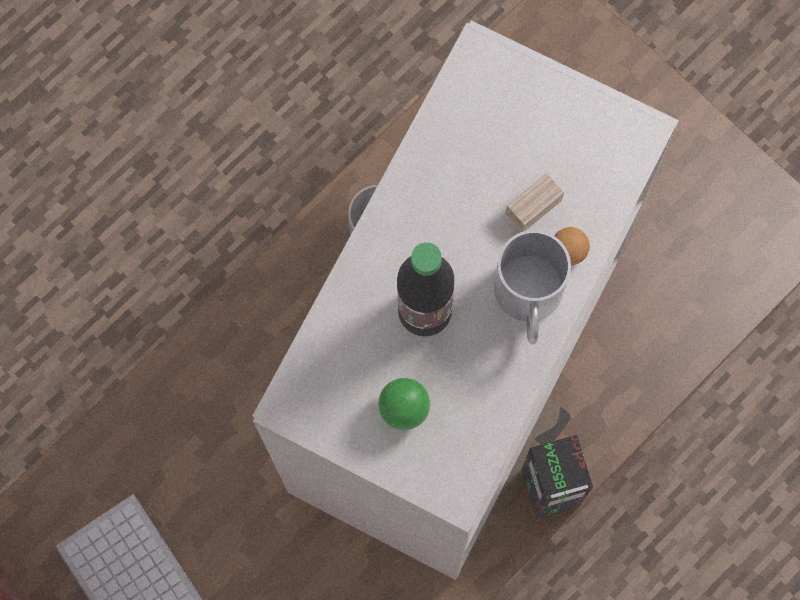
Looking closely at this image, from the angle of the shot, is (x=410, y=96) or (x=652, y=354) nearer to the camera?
(x=652, y=354)

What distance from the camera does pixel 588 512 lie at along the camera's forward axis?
3.325m

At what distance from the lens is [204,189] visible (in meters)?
3.471

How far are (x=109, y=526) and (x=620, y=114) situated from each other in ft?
3.161

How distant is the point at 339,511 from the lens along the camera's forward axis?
2488 millimetres

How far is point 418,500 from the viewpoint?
200.7 centimetres

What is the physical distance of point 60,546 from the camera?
257.5 cm

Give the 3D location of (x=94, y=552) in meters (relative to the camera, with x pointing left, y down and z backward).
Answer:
(0.425, 0.351, -2.569)

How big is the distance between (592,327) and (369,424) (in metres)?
0.709

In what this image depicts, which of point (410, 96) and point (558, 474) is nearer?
point (558, 474)

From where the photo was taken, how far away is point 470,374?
2.040 m

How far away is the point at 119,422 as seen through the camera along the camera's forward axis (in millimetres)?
2629

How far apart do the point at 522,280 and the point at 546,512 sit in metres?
0.589

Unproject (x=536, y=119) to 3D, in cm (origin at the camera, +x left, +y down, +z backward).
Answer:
(-15.6, -20.6, -210.9)

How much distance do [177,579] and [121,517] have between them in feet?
0.387

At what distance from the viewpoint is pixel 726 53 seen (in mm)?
3528
